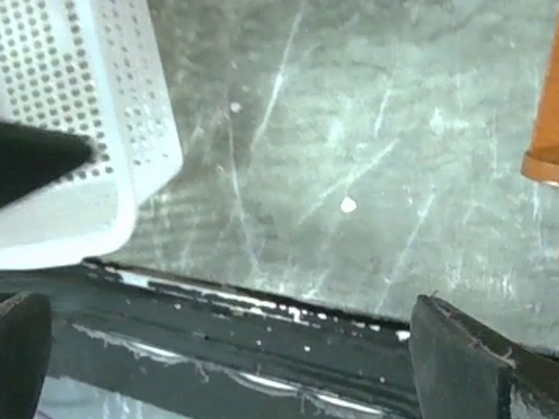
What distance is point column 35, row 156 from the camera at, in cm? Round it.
31 centimeters
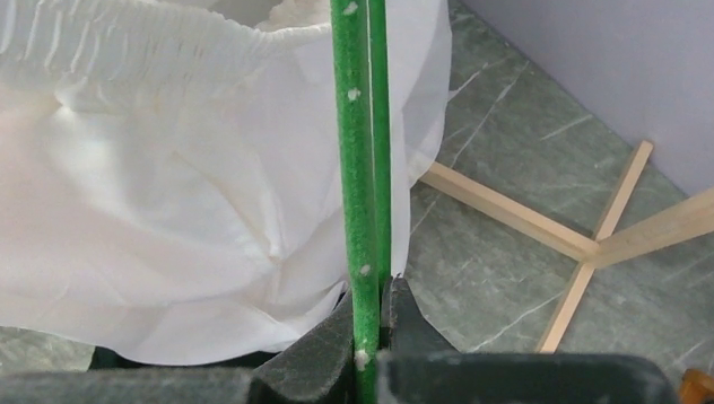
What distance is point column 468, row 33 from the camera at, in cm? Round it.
56 centimeters
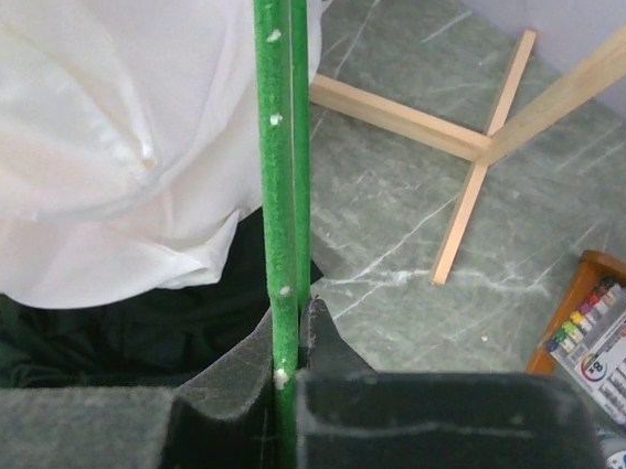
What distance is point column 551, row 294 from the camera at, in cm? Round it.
48 centimeters
